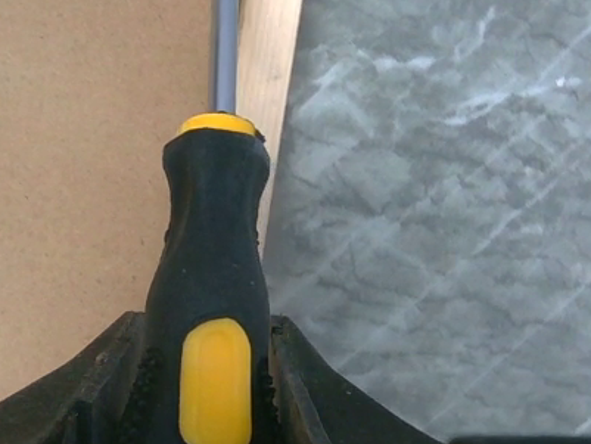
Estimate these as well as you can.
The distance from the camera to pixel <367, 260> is 20.1 centimeters.
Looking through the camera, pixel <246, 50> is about 16.8 centimeters away.
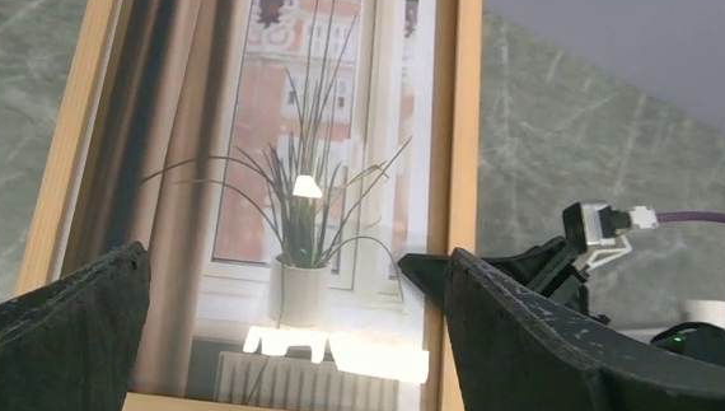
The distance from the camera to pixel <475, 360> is 12.3 centimeters.
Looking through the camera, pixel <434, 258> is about 41.8 centimeters away.
